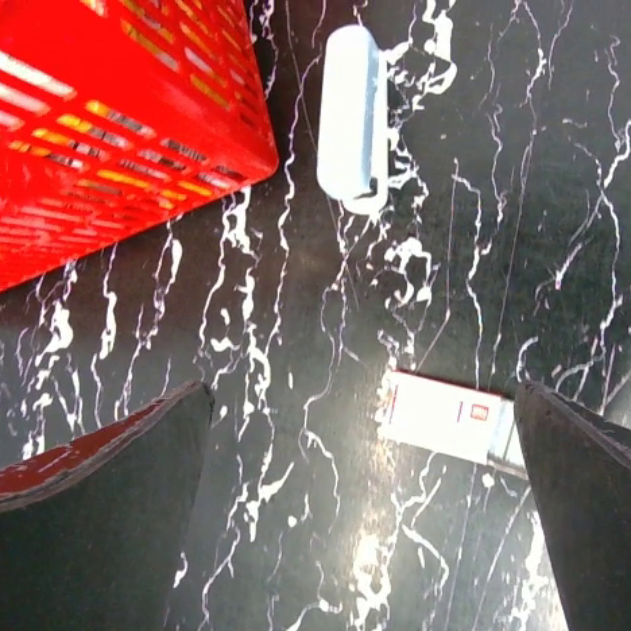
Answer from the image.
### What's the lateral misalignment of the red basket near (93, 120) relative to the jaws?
left by 12.0 centimeters

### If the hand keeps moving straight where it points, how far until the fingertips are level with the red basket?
13.8 centimeters

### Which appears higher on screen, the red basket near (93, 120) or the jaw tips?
the red basket near (93, 120)

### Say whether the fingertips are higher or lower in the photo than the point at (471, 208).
lower

